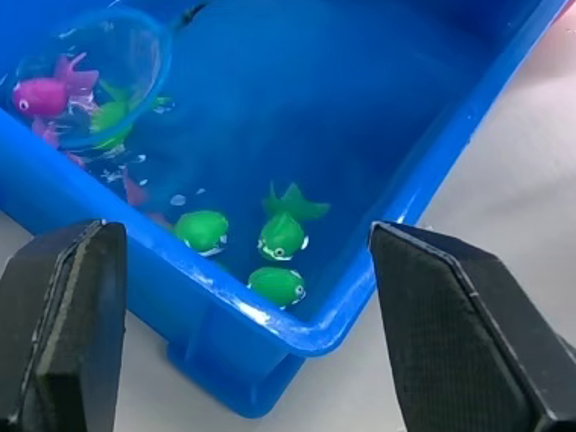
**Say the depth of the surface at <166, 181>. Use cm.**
24.8 cm.

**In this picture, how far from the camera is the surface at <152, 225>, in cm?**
16.7 cm.

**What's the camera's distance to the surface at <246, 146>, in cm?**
27.1 cm.

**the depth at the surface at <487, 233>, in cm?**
30.6 cm.

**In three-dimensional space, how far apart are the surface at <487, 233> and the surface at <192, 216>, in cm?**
15.3 cm.

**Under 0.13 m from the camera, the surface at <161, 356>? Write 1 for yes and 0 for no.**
0

